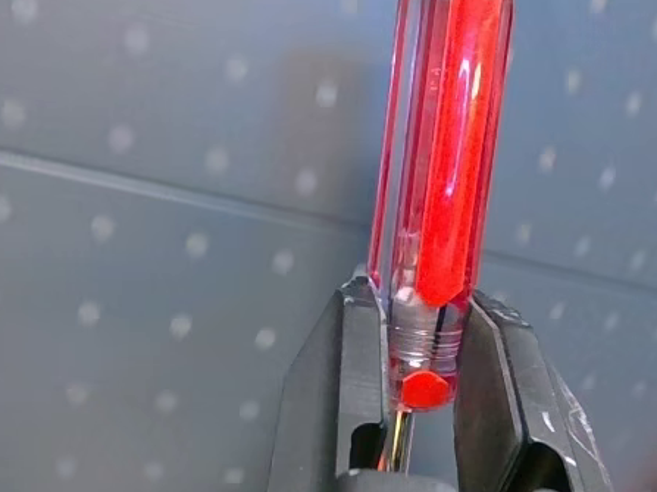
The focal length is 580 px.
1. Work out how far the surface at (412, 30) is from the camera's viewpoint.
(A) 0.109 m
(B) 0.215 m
A
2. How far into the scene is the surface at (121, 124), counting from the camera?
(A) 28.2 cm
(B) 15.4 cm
B
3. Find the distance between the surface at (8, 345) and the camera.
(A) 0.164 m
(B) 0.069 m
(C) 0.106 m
A
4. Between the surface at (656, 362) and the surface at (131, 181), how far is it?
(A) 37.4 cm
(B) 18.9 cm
B
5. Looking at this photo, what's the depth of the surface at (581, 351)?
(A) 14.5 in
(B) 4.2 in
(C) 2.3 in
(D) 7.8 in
D
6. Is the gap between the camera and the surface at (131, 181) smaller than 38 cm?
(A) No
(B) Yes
B
